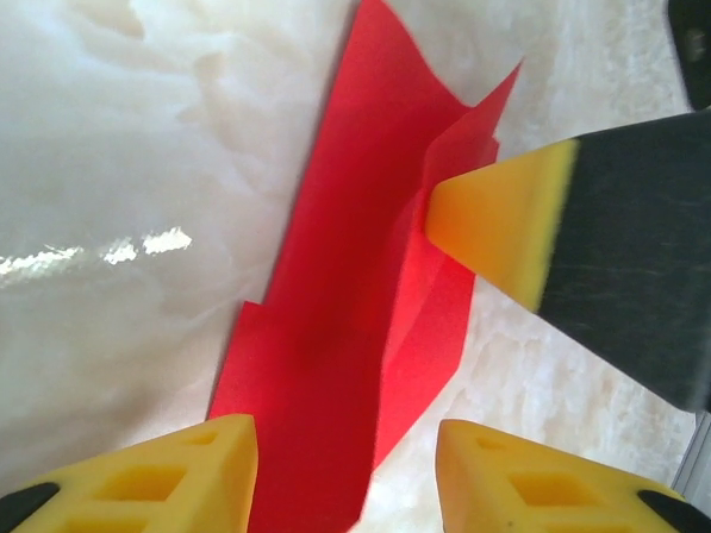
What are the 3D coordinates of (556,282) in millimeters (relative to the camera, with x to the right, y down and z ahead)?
(37, 3, 88)

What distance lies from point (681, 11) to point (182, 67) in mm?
143

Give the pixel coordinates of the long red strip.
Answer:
[353, 324]

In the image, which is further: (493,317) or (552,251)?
(493,317)

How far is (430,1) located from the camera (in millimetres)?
165

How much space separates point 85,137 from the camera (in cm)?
9.0

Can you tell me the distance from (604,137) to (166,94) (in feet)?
0.29

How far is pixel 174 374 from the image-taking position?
104 millimetres

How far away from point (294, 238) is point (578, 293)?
2.77 inches

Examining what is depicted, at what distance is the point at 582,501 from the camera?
0.220ft

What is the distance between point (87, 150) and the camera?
90 mm

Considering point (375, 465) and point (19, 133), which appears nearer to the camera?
point (19, 133)

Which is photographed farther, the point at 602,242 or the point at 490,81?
the point at 490,81

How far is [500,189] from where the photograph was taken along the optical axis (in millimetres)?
99

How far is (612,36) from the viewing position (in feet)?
0.98

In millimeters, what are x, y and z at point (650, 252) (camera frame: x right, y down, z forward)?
(50, -2, 80)

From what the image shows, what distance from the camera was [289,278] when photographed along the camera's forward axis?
0.408 feet

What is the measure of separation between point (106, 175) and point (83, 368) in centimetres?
3.9
